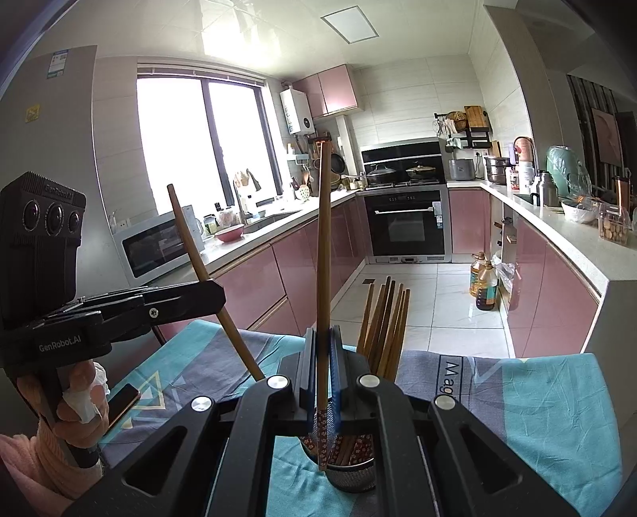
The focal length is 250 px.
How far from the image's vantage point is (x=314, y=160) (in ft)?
8.546

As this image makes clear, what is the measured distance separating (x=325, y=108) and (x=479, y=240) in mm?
2152

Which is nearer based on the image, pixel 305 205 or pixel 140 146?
pixel 140 146

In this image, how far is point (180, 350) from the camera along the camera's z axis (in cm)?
51.3

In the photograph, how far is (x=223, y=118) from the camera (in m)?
1.696

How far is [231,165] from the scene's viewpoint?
183.5 centimetres

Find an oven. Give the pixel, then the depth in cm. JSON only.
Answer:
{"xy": [406, 222], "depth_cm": 224.4}

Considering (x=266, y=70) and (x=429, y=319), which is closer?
(x=429, y=319)

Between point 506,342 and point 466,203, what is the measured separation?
132.3cm

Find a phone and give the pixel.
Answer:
(123,402)

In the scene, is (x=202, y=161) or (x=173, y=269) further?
(x=202, y=161)

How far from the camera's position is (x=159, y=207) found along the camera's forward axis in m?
1.281

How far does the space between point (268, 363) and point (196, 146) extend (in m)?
1.781

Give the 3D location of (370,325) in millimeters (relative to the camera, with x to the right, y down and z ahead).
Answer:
(46, 46, 216)

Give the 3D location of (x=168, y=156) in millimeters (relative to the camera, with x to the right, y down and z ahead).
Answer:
(-1040, -819, 1295)

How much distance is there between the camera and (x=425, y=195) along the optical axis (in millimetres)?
2035

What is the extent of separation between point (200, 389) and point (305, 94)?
2.955 m

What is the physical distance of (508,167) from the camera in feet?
4.160

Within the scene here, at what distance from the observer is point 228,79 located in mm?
1543
